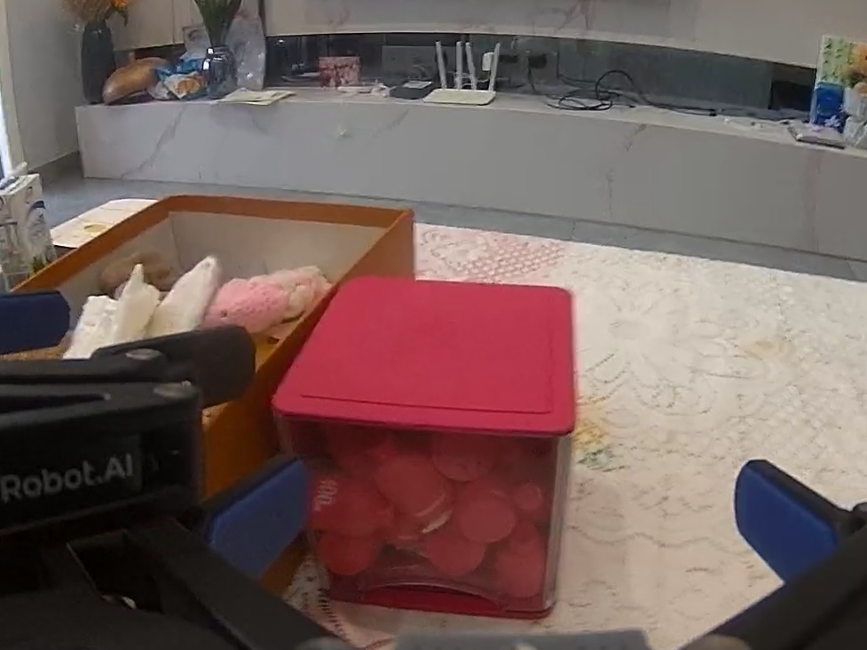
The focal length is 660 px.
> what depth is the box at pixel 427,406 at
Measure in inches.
I'd say 9.4 in.
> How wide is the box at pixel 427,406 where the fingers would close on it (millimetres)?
About 110 mm.
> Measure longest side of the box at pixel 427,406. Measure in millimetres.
I'd say 160 mm.
